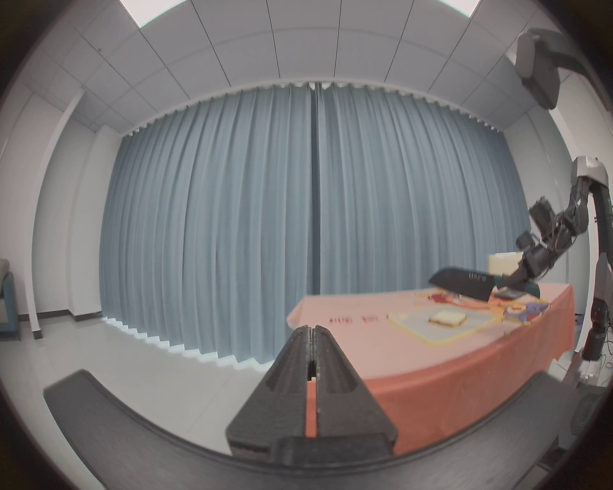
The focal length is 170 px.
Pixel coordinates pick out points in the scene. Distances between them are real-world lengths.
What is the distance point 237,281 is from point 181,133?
6.065 ft

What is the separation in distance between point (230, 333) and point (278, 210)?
3.805ft

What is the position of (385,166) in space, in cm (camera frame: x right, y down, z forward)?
(70.0, -69.2, 131.8)

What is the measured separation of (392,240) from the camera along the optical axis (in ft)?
4.163

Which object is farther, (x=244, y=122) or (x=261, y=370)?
(x=244, y=122)

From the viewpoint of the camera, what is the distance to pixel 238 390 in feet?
2.911

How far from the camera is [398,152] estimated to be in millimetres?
1330

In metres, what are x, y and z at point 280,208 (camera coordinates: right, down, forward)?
(-0.212, -0.279, 1.289)

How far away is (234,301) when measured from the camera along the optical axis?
4.098 feet

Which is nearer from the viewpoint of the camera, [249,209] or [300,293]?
[300,293]

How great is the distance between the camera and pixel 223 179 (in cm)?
133.9

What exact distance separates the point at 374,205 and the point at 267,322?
1293 mm

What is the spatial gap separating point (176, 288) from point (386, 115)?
8.957 feet

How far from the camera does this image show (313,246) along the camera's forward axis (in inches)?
49.84

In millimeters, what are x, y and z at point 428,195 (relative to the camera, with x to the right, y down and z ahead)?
(1106, -446, 1278)

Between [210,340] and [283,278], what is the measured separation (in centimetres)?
93.5

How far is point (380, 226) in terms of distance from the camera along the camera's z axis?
4.211 ft

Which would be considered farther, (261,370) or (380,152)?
(380,152)

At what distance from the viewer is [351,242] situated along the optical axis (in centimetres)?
125.6

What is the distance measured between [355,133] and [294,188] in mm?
823

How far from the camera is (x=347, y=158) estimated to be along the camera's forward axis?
1.318 metres
